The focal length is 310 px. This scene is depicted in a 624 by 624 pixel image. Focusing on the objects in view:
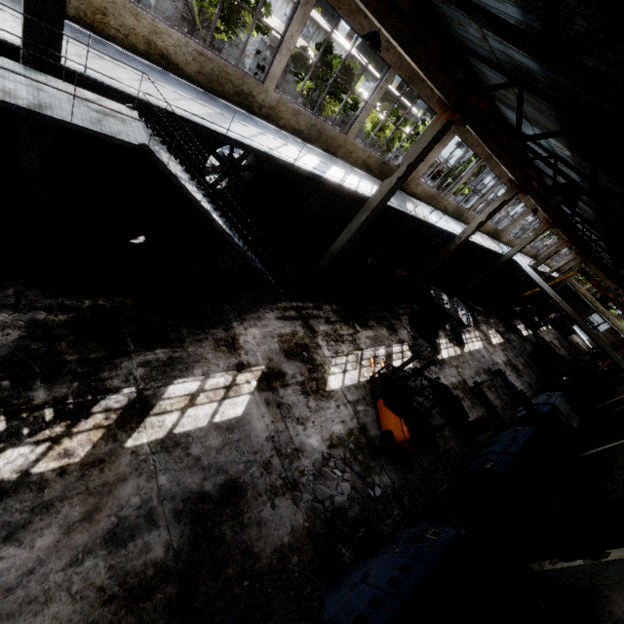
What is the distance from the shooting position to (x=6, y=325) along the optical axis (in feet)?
20.2

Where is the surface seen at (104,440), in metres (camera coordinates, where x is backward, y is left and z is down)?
(-5.89, 3.91, 2.42)

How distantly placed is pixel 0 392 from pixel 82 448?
1702 mm

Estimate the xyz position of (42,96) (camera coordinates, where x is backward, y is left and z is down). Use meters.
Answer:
(-4.72, 4.08, -3.27)

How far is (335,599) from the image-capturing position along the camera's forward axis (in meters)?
5.82

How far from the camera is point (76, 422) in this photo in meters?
5.82

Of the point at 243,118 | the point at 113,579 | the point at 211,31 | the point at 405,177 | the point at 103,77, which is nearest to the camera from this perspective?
the point at 113,579

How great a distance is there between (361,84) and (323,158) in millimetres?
65210

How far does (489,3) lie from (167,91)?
25.9 feet

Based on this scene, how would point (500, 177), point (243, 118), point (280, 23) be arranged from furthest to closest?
point (280, 23) > point (500, 177) > point (243, 118)

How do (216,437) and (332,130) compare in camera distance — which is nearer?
(216,437)

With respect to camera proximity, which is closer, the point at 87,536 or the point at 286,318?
the point at 87,536

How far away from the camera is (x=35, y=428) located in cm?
544

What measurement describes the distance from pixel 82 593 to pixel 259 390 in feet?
16.0

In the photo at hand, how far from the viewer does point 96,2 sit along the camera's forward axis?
6848mm

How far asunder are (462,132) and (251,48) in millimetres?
22107

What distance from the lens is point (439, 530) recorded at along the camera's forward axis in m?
7.21

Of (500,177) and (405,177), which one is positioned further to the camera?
(500,177)

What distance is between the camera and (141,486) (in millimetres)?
5777

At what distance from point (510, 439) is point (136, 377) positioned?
1313cm

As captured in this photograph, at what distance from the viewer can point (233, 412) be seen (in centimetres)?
773

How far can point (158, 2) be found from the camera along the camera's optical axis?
22344 millimetres

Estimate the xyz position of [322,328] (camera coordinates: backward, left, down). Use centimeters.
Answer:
(-1205, -40, 62)
